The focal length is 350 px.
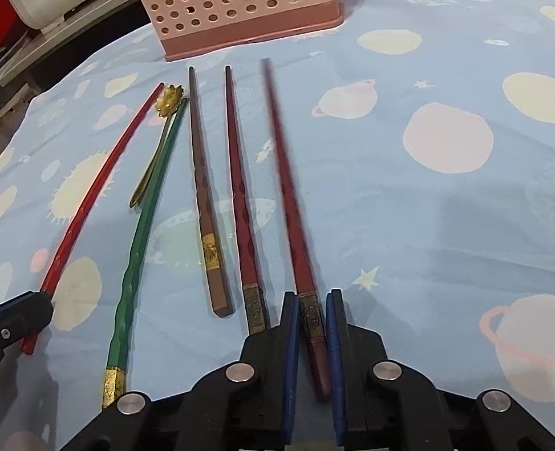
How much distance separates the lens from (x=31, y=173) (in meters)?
0.28

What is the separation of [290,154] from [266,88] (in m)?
0.07

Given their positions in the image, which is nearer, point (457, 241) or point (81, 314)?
point (457, 241)

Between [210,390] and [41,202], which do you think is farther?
[41,202]

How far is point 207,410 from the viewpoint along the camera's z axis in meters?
0.06

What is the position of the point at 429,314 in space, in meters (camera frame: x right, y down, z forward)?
(0.054, 0.032, 0.116)

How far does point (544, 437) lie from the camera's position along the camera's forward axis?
4.5 cm

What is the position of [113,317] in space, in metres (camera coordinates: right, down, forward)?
(-0.081, 0.044, 0.156)

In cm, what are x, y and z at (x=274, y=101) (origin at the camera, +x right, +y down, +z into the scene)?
(-0.3, -7.9, 21.8)

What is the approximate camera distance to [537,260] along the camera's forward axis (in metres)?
0.11

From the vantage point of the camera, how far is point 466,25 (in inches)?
8.74

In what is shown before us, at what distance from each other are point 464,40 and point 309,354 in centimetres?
24.0

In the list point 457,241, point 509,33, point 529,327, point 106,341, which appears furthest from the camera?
point 509,33

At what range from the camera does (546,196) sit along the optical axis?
0.12m

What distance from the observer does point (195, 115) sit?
233mm

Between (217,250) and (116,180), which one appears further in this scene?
(116,180)

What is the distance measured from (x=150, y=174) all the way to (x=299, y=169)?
0.10m

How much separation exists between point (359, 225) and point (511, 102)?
0.12 metres

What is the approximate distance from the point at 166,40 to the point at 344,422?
0.36 meters

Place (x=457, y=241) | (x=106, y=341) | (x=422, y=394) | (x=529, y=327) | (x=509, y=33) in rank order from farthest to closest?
(x=509, y=33), (x=106, y=341), (x=457, y=241), (x=529, y=327), (x=422, y=394)

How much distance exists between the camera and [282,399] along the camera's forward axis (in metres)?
0.07

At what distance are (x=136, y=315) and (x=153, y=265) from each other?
0.03 meters

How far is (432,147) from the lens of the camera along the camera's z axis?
0.521 ft
